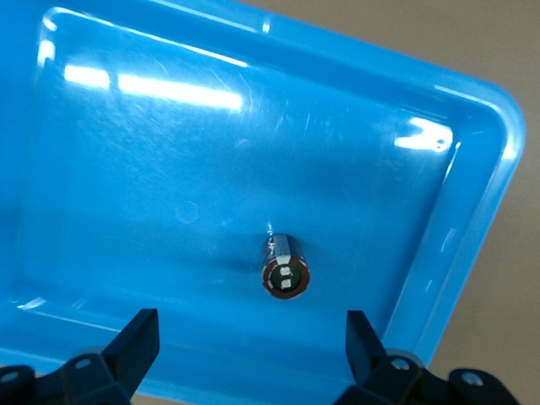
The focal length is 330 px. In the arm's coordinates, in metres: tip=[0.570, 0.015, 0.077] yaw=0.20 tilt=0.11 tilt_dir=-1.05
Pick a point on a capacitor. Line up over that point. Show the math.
Capacitor: at (285, 272)
Where the gripper would land: (255, 268)
Offset right in the image ≈ 0.020 m
Offset up in the image ≈ 0.014 m
Image right, in the arm's axes = (cos(yaw), sin(yaw)) = (cos(0.20), sin(0.20)) = (0.980, 0.199)
Image up, in the arm's axes = (-sin(yaw), cos(yaw)) = (-0.199, 0.980)
Move = offset right × image right + offset up × image up = 0.020 × (0.980, 0.199) + 0.014 × (-0.199, 0.980) = (0.017, 0.018) m
Goal = tip + move = (0.570, 0.015) + (0.017, 0.018) = (0.587, 0.033) m
Length of the move = √(0.017² + 0.018²) = 0.025 m
Lined up to begin with (within 0.02 m)? 0.025 ≥ 0.02, so no
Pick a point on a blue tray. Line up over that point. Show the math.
Blue tray: at (175, 132)
Where the gripper would land: (255, 268)
Offset right in the image ≈ -0.051 m
Offset up in the image ≈ 0.101 m
Image right, in the arm's axes = (cos(yaw), sin(yaw)) = (cos(0.20), sin(0.20)) = (0.980, 0.199)
Image up, in the arm's axes = (-sin(yaw), cos(yaw)) = (-0.199, 0.980)
Move = offset right × image right + offset up × image up = -0.051 × (0.980, 0.199) + 0.101 × (-0.199, 0.980) = (-0.070, 0.089) m
Goal = tip + move = (0.570, 0.015) + (-0.070, 0.089) = (0.500, 0.104) m
Length of the move = √((-0.070)² + 0.089²) = 0.113 m
Lined up to begin with (within 0.02 m)? 0.113 ≥ 0.02, so no
